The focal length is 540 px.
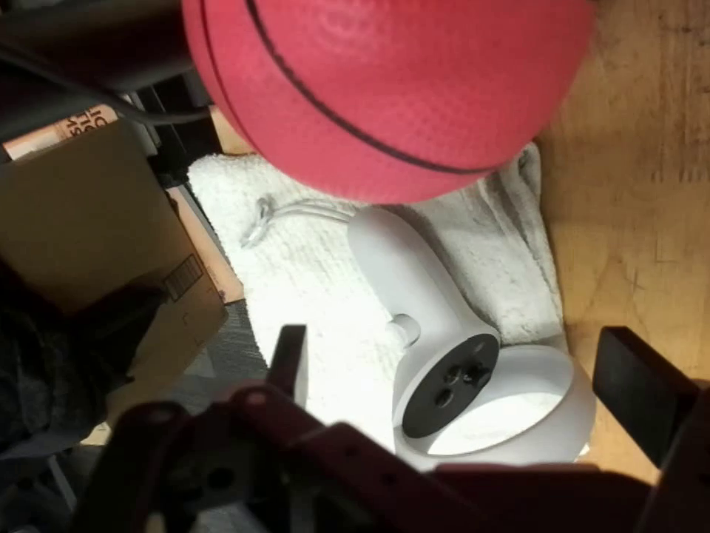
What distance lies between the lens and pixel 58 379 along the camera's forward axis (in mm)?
581

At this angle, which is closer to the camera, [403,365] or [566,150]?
[566,150]

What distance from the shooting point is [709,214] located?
22.1cm

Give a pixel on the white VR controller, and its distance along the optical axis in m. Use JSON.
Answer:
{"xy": [418, 274], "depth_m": 0.247}

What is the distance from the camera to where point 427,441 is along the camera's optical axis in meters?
0.270

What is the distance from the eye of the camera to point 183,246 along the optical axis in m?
0.801

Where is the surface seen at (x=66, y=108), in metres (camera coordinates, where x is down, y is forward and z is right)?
(-0.041, 0.142, -0.075)

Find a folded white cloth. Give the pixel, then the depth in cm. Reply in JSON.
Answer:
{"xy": [313, 296], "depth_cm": 30.6}

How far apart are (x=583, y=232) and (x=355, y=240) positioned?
102 mm

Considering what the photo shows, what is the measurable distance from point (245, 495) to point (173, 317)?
2.282ft

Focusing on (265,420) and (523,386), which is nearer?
(265,420)

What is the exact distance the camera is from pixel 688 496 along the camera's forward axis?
0.079m

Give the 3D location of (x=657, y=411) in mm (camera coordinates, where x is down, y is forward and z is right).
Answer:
(35, 129, 72)

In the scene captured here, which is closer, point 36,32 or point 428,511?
point 428,511

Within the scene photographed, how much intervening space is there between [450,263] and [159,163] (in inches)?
24.55

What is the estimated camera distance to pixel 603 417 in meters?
0.293

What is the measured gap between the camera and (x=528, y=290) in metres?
0.256

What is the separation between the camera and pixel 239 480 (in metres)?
0.115

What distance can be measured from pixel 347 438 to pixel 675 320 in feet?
0.706
